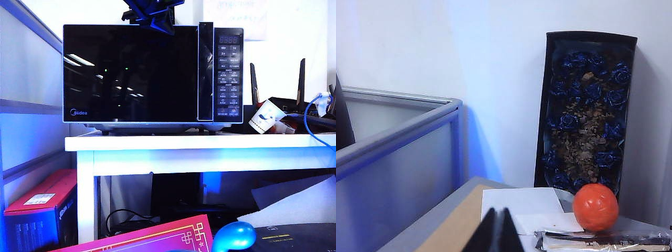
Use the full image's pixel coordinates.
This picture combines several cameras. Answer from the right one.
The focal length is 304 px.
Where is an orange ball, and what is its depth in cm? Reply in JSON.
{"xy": [596, 206], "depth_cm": 49.5}
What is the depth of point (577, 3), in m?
0.807
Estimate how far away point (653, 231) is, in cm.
51.7
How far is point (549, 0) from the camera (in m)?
0.829
